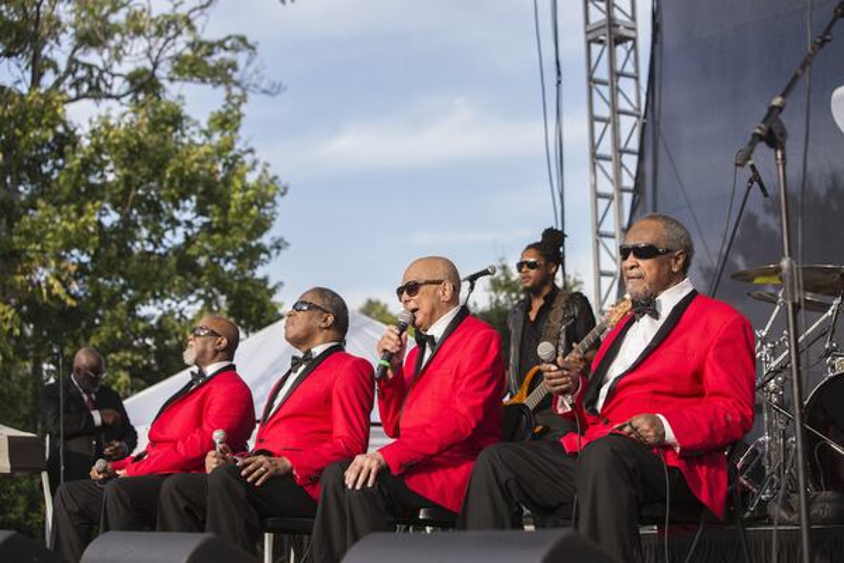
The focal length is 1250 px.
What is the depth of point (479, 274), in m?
4.990
